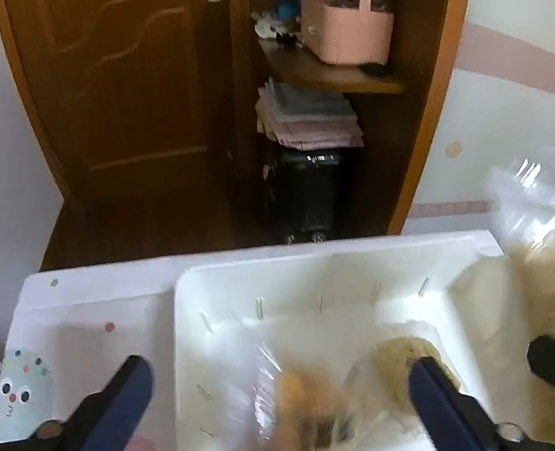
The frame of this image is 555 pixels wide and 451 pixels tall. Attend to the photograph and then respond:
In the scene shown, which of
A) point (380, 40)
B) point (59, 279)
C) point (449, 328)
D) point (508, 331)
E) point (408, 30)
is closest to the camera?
point (508, 331)

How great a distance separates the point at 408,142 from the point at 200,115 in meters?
0.843

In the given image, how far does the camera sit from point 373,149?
960mm

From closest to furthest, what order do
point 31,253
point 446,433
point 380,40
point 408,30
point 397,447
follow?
point 446,433 → point 397,447 → point 408,30 → point 380,40 → point 31,253

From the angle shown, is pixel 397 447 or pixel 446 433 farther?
pixel 397 447

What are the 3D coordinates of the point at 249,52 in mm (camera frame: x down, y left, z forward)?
(-633, 98, 1121)

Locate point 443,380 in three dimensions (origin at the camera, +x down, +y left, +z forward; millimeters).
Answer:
(46, -52, 88)

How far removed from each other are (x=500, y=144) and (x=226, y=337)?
2.942 ft

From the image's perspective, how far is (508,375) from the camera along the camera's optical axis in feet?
0.856

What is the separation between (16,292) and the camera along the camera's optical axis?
937 mm

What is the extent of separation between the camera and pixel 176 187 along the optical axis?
1.500 meters

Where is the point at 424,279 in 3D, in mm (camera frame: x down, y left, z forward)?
(54, -156, 334)

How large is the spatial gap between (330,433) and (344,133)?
907mm

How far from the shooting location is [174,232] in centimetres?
133.4

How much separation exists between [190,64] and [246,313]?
109.5 centimetres

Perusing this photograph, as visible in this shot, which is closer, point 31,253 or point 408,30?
point 408,30

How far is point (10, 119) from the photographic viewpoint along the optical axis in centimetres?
94.7

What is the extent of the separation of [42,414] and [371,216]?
980 mm

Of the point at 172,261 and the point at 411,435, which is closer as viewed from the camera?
the point at 411,435

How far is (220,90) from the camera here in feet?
4.030

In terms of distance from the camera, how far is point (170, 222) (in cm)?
137.1

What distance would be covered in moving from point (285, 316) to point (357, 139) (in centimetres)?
80.0

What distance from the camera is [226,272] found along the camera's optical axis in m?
0.278
